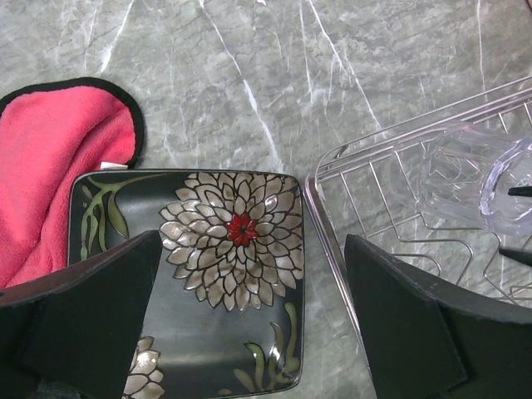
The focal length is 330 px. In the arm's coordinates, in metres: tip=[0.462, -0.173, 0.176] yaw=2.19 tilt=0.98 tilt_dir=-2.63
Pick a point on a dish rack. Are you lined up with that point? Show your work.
Dish rack: pixel (353, 197)
Spot straight below the gripper: (232, 235)
Offset right in the picture ≈ 0.120 m
Offset up in the picture ≈ 0.039 m
Picture right, in the arm's axes = (cos(yaw), sin(yaw)) = (cos(2.19), sin(2.19)) = (-0.580, 0.814)
Picture up, in the arm's axes = (-sin(yaw), cos(yaw)) = (-0.814, -0.580)
Move = offset right × picture right + offset up × picture up = 0.120 × (-0.580, 0.814) + 0.039 × (-0.814, -0.580) = (-0.101, 0.075) m
New position = tip + move = (0.462, -0.173) + (-0.101, 0.075) = (0.361, -0.098) m
Length of the move = √((-0.101)² + 0.075²) = 0.126 m
Lined up (within 0.02 m)? 0.126 ≥ 0.02, so no
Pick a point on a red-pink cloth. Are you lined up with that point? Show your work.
Red-pink cloth: pixel (58, 133)
Spot straight below the gripper: (232, 235)
Offset right in the picture ≈ -0.141 m
Offset up in the picture ≈ 0.080 m
Picture right, in the arm's axes = (cos(yaw), sin(yaw)) = (cos(2.19), sin(2.19)) = (-0.580, 0.814)
Picture up, in the arm's axes = (-sin(yaw), cos(yaw)) = (-0.814, -0.580)
Move = offset right × picture right + offset up × picture up = -0.141 × (-0.580, 0.814) + 0.080 × (-0.814, -0.580) = (0.017, -0.161) m
New position = tip + move = (0.462, -0.173) + (0.017, -0.161) = (0.479, -0.334) m
Length of the move = √(0.017² + (-0.161)²) = 0.162 m
Lined up (within 0.02 m)? 0.162 ≥ 0.02, so no
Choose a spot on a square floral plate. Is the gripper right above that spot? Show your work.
Square floral plate: pixel (222, 334)
Spot straight below the gripper: (232, 235)
Offset right in the picture ≈ -0.007 m
Offset up in the picture ≈ -0.089 m
Picture right, in the arm's axes = (cos(yaw), sin(yaw)) = (cos(2.19), sin(2.19)) = (-0.580, 0.814)
Picture up, in the arm's axes = (-sin(yaw), cos(yaw)) = (-0.814, -0.580)
Move = offset right × picture right + offset up × picture up = -0.007 × (-0.580, 0.814) + (-0.089) × (-0.814, -0.580) = (0.077, 0.046) m
New position = tip + move = (0.462, -0.173) + (0.077, 0.046) = (0.539, -0.127) m
Length of the move = √(0.077² + 0.046²) = 0.090 m
Lined up (within 0.02 m)? 0.090 ≥ 0.02, so no
